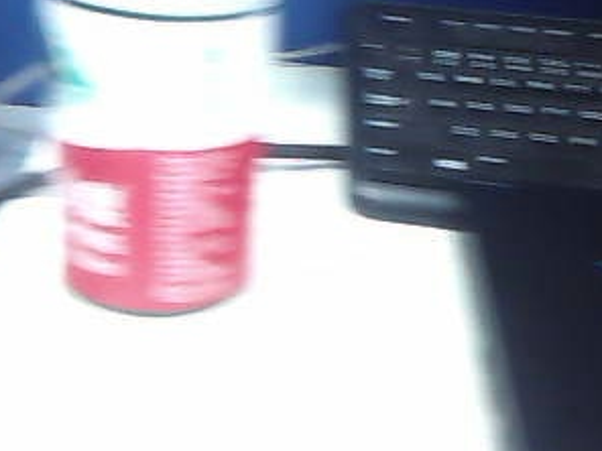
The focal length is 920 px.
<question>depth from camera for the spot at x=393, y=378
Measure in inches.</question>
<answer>About 12.1 inches.</answer>
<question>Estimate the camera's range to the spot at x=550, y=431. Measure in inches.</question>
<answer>About 10.1 inches.</answer>
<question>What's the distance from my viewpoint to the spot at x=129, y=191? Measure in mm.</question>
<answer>About 248 millimeters.</answer>
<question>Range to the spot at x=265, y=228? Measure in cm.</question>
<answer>About 38.9 centimeters.</answer>
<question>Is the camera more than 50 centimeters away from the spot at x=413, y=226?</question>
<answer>No.</answer>
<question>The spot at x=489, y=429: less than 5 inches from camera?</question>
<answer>No.</answer>
